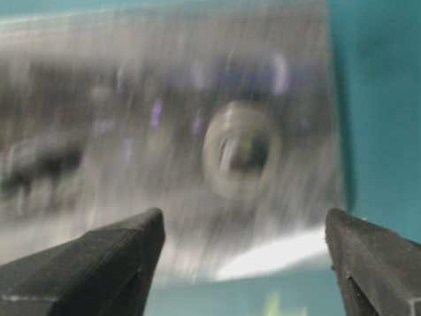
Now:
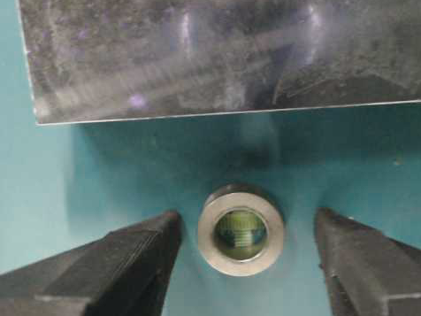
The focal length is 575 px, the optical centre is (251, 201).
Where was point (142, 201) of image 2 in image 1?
out of view
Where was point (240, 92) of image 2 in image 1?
hidden
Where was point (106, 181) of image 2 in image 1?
hidden
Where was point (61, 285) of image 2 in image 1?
on the gripper
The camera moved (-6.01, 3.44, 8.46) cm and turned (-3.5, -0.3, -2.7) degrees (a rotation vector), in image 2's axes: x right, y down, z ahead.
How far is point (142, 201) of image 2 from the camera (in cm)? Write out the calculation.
In image 1: out of view, so can't triangulate
Estimated depth: about 16.6 cm
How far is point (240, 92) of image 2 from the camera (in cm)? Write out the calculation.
In image 1: hidden, so can't triangulate
Estimated depth: about 13.3 cm
